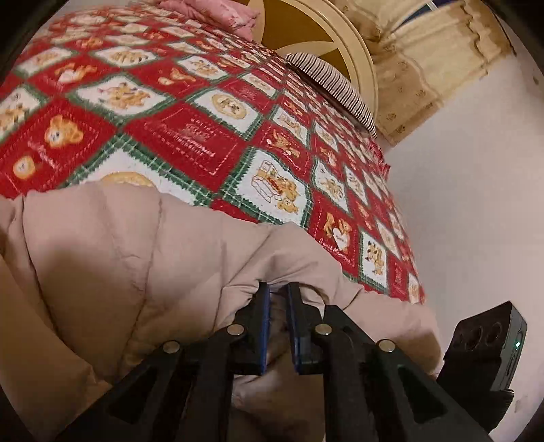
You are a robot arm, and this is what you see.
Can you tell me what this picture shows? Black gripper fingers are over a bunched-up beige puffy garment lying on a red, white and green patterned fabric, with other soft items in the background and a pale wall to the right.
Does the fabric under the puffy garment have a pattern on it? Yes, it has a pattern of red and white squares with small figures on them.
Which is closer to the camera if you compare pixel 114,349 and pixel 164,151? pixel 114,349
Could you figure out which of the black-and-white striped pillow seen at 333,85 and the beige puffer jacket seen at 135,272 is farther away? the black-and-white striped pillow
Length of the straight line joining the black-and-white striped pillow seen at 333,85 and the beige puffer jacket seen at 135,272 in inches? roughly 42.1 inches
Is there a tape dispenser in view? No, there isn't one.
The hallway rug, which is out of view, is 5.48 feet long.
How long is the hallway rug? The hallway rug is 5.48 feet long.
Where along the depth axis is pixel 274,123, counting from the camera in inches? roughly 10.4 inches
